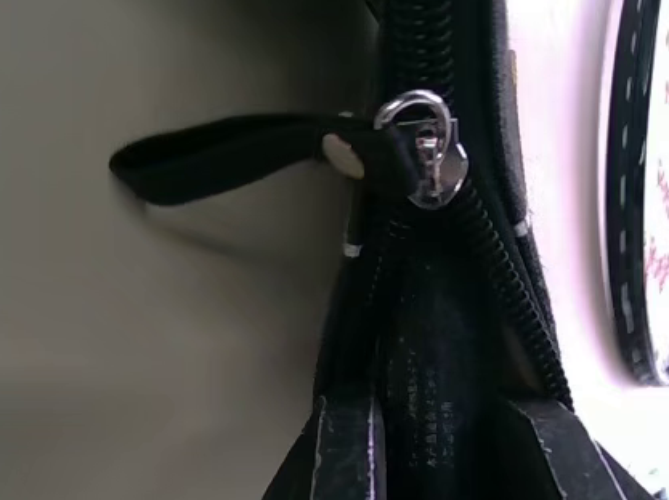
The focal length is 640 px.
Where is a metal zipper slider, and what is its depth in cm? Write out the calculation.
Location: (438, 141)
Opposite edges: (402, 95), (451, 198)
Size in pixels = √((451 - 402)² + (198 - 95)²) = 114 px
True size ≈ 1.5 cm
Depth = focal length × true size / size in pixels = 640 × 1.5 / 114 = 8.4 cm
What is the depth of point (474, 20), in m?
0.084
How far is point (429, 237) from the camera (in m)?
0.090
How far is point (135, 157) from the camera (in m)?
0.091
